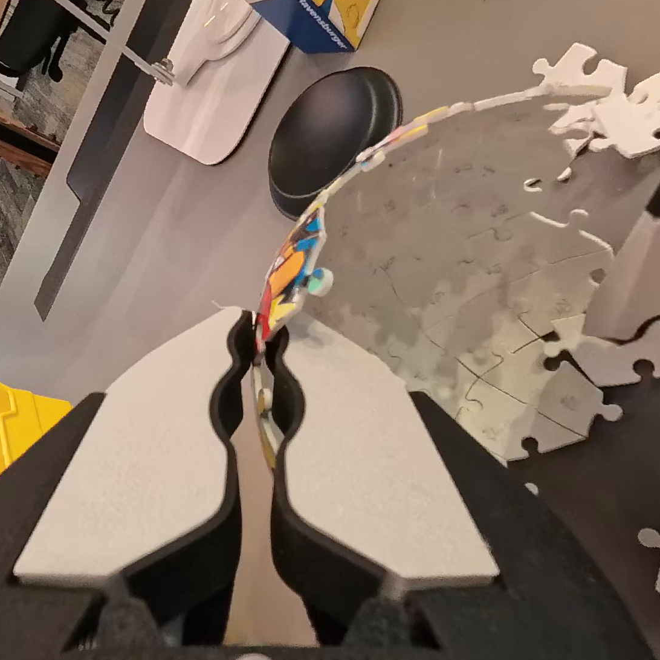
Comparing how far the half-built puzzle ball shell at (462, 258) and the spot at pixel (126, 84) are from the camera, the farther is the spot at pixel (126, 84).
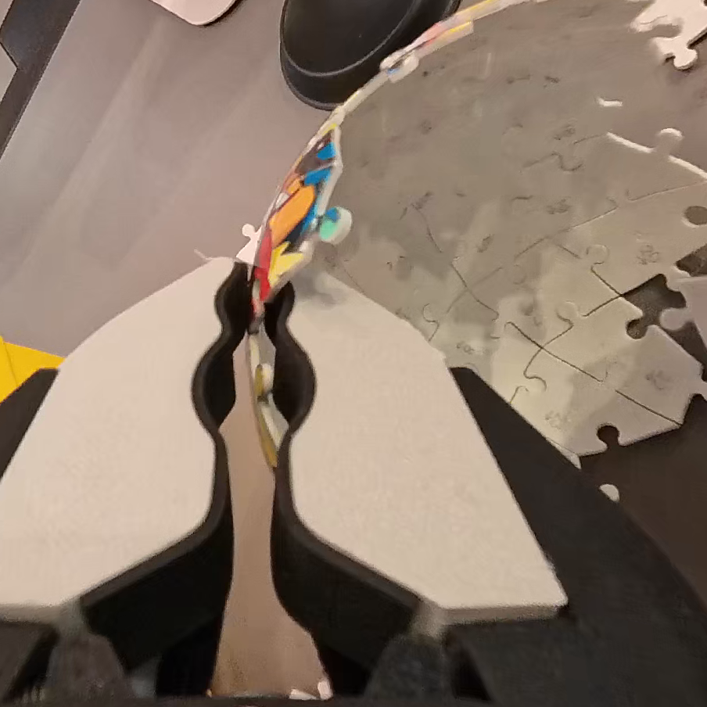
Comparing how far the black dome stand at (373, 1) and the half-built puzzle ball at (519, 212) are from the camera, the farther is the black dome stand.
